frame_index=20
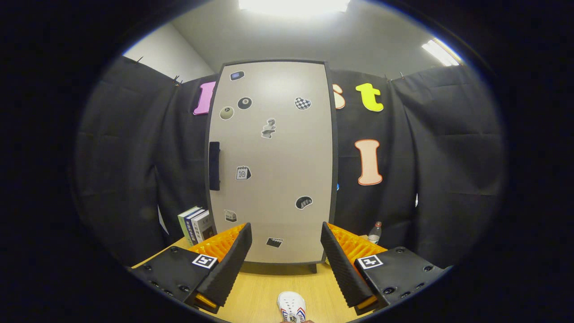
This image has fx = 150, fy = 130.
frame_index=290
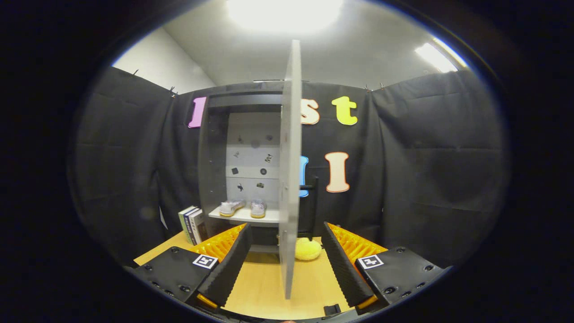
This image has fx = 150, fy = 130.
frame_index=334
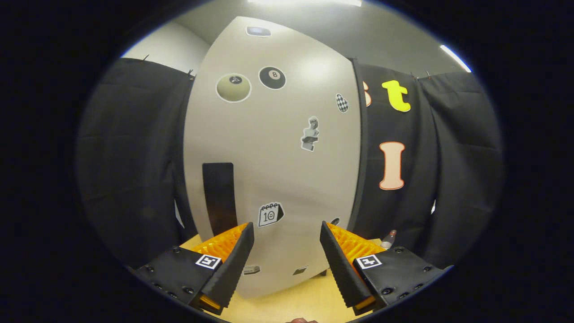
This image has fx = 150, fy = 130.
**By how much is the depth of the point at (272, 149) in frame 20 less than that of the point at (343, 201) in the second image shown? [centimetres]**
58.7cm

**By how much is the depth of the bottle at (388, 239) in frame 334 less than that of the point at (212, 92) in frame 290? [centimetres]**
44.8cm

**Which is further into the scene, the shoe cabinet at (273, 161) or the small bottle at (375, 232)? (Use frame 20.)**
The small bottle

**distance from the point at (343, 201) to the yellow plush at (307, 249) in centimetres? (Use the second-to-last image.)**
Around 48.1cm

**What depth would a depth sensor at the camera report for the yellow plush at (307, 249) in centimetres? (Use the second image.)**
Around 65.1cm

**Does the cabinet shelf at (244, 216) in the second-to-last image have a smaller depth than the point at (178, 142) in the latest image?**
Yes

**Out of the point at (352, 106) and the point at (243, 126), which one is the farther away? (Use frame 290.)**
The point at (352, 106)

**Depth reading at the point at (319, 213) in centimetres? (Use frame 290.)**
Around 98.1cm

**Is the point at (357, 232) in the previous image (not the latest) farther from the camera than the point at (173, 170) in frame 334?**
Yes

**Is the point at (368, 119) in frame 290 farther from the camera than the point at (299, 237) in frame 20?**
Yes

